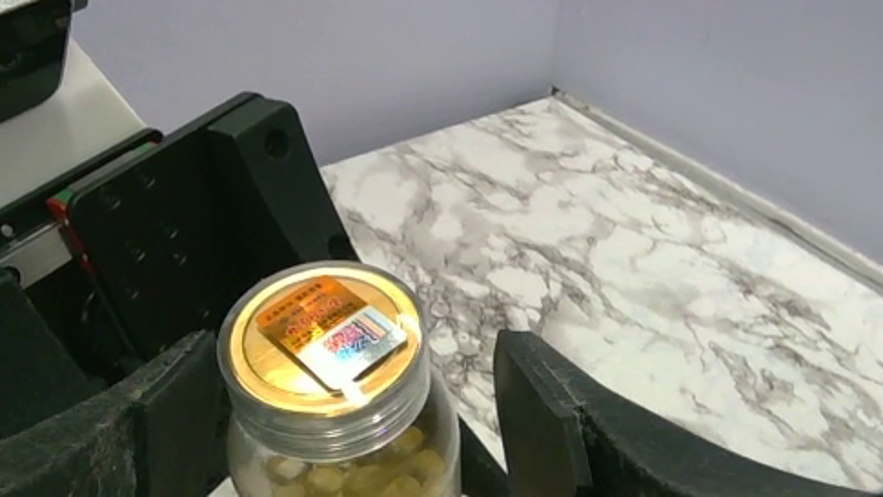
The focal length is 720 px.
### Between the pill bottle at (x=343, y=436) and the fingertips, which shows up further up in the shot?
The fingertips

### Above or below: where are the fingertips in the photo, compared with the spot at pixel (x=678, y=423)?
Above

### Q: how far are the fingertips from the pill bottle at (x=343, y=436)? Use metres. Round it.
0.03 m

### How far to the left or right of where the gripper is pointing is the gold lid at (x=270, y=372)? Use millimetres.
Left: 15 mm

